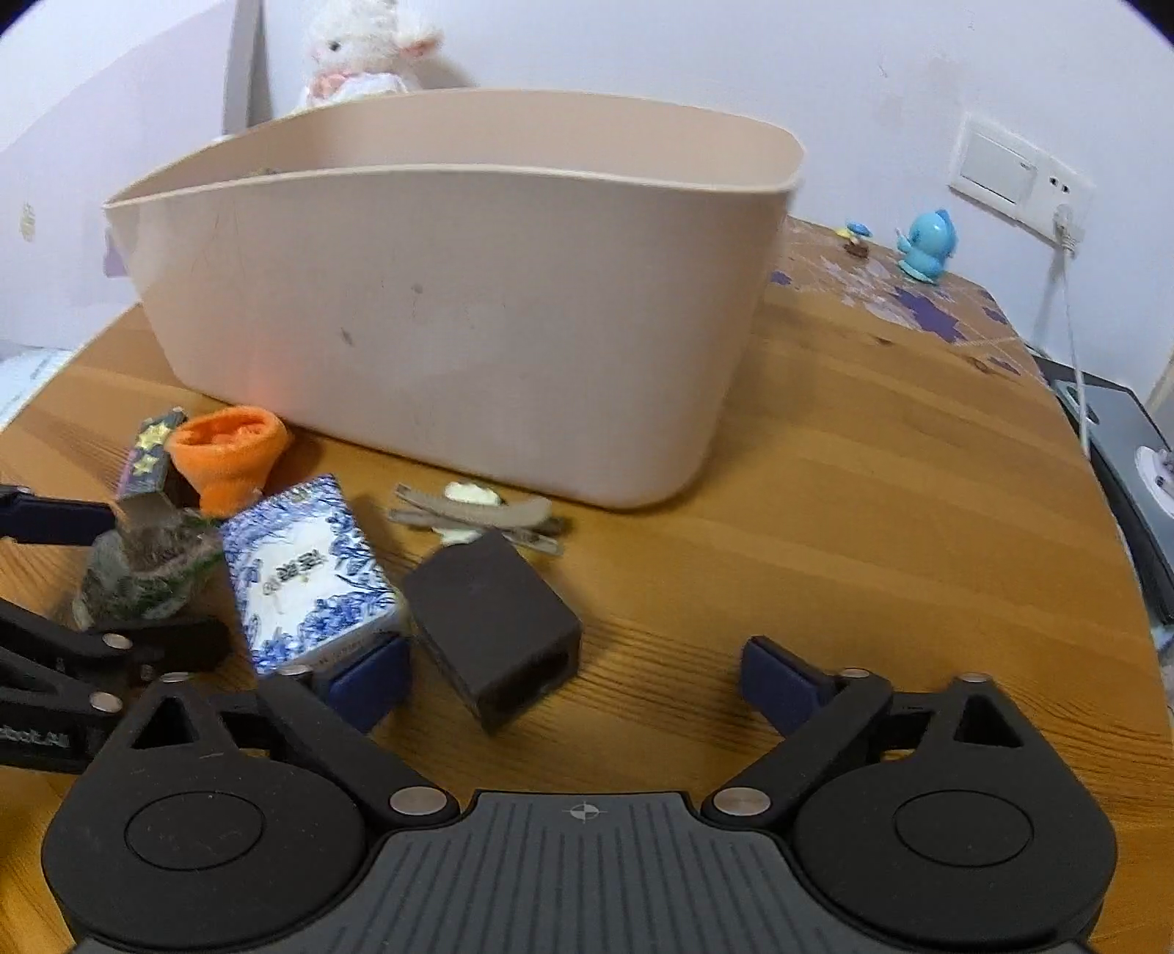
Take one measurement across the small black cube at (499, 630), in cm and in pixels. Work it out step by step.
Real span ≈ 4.7 cm
Endpoints: (438, 550), (546, 693)
Apparent span = √((546 - 438)² + (693 - 550)²) = 179 px
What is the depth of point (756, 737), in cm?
14.2
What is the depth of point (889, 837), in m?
0.05
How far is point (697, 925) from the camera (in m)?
0.04
